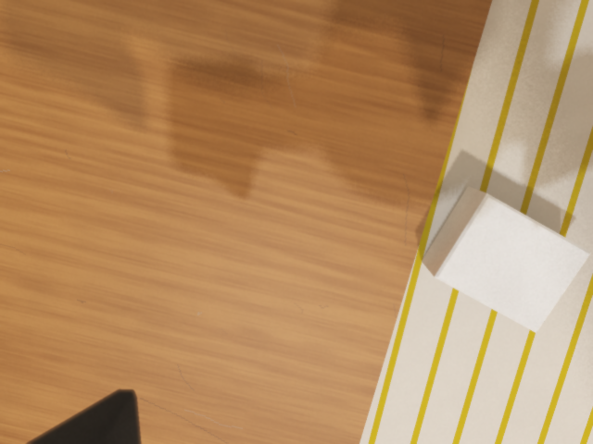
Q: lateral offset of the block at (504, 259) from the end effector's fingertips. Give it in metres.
Around 0.054 metres right.
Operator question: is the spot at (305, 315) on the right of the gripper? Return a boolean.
False
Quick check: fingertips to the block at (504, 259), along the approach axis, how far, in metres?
About 0.084 metres, forward only.
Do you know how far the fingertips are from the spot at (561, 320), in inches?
About 5.5 inches straight-line.
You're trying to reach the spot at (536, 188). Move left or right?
It's right for the spot at (536, 188).
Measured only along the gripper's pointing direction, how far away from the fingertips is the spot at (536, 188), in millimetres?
109 millimetres ahead.
